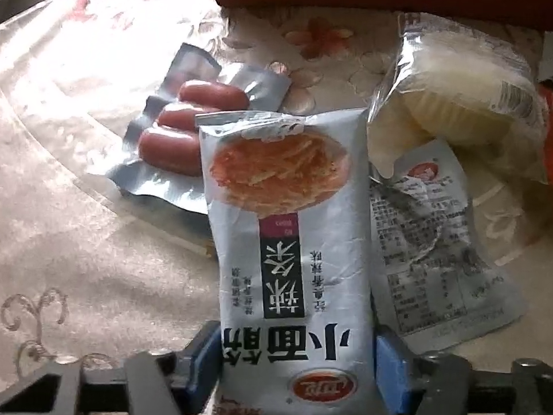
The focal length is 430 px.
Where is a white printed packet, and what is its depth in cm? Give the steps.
Pixel: (438, 292)
Endpoints: (389, 178), (465, 340)
Apparent size = sqrt((465 - 389)^2 + (340 - 178)^2) = 179 px
Physical size ≈ 7.4 cm
Distance from the camera = focal length * physical size / apparent size = 430 * 7.4 / 179 = 17.8 cm
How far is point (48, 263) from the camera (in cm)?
17.6
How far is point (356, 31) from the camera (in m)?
0.235
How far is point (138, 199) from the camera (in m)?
0.189
